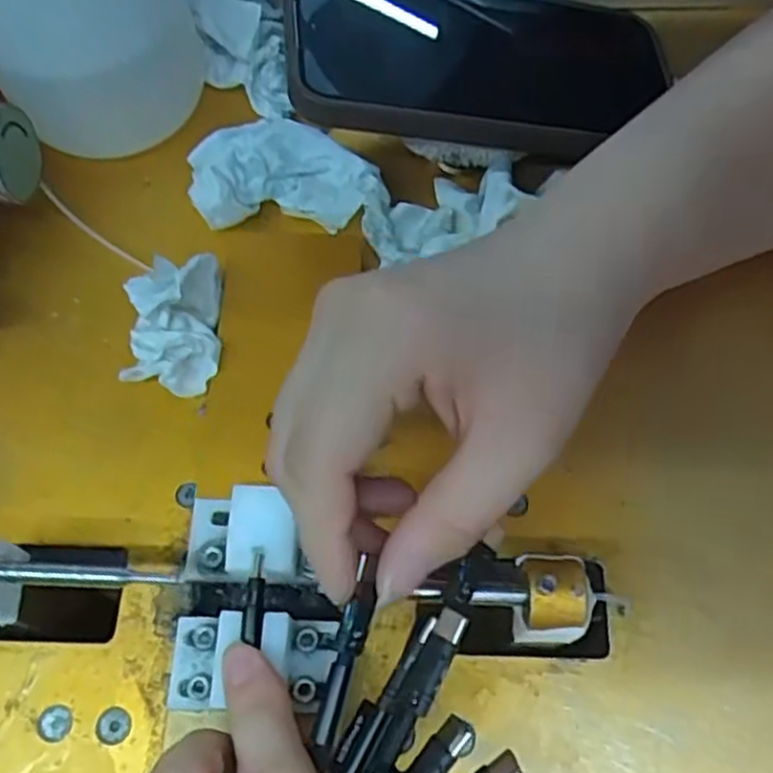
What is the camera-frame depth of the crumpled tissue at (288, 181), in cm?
29.9
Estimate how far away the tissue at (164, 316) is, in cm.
26.9
